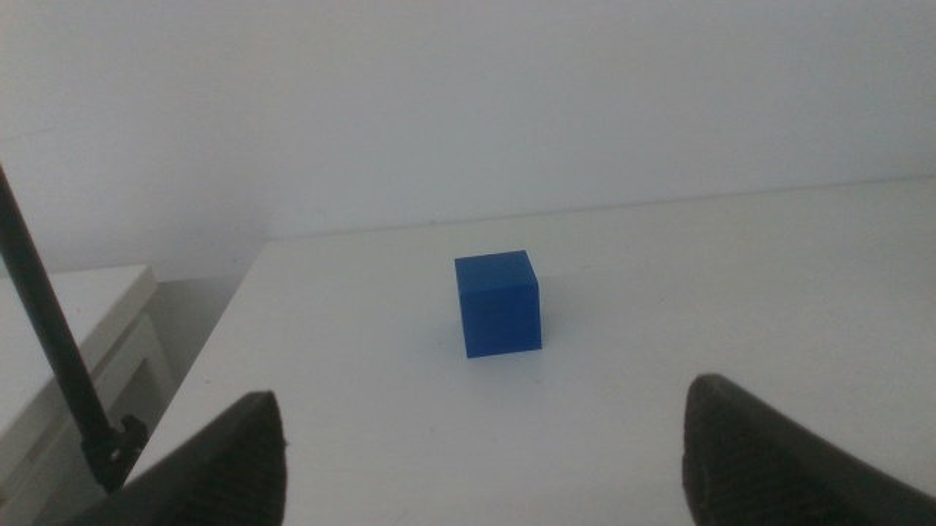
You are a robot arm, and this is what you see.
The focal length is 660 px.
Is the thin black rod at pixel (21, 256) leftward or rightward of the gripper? Left, I think.
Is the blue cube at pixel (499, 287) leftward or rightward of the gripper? Right, I think.
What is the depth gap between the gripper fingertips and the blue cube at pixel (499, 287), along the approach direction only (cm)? I'd say 28.0 centimeters.
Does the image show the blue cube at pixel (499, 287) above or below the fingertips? In the image, the blue cube at pixel (499, 287) is above the fingertips.
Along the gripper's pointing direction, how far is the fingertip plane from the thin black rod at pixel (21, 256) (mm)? 258 millimeters along the approach axis.
